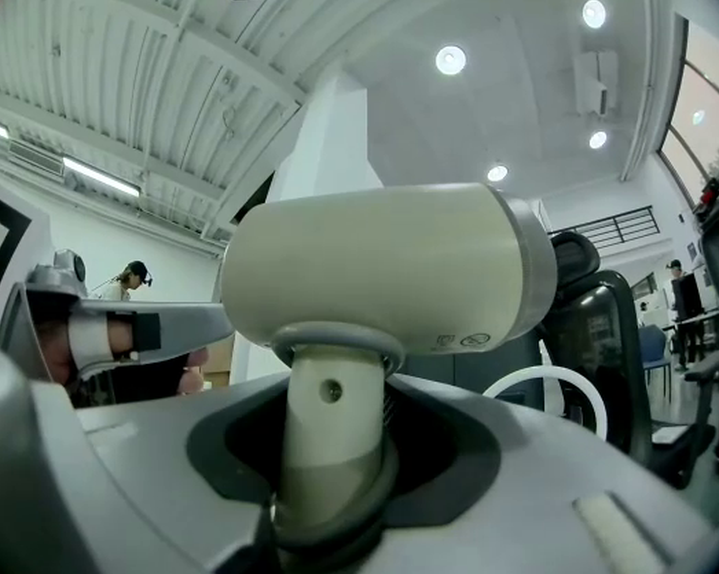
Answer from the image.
Tell me how far into the scene the barrel at [382, 267] sits, measured from the camera. I need it in metres.
0.07 m.
what depth is pixel [473, 146] at
I need it in metres.
4.10 m.
How much farther than pixel [399, 206] is pixel [200, 293] from the camera? I need it in metres.
3.13 m.
In three-dimensional space, how far apart are pixel [520, 151] and the barrel at [382, 267]? I need it in metres.
6.39 m.
Work out which of pixel [419, 155] and pixel [517, 256] is closer to the camera.
Pixel [517, 256].
